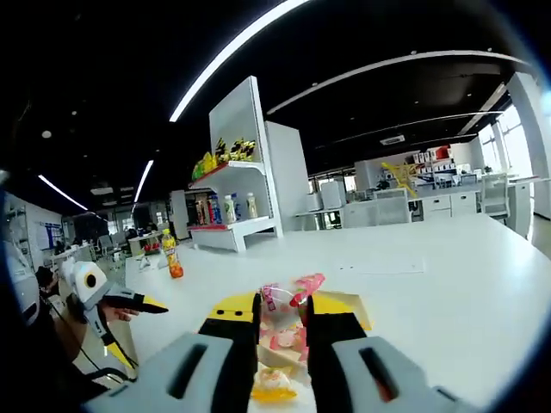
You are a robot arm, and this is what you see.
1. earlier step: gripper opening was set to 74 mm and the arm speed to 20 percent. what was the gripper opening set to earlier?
the gripper opening was set to 74 mm.
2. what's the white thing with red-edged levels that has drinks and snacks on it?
a small display shelf
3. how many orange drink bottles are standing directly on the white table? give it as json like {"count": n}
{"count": 1}
4. Work out how far the point at [270, 195] is from the camera's viewpoint. Measure in m. Just the number.
1.24
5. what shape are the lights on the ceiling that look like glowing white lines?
they're long, thin strips.
6. The point at [151, 221] vs the white table at pixel [430, 283]: is the first one nearer the camera?
No.
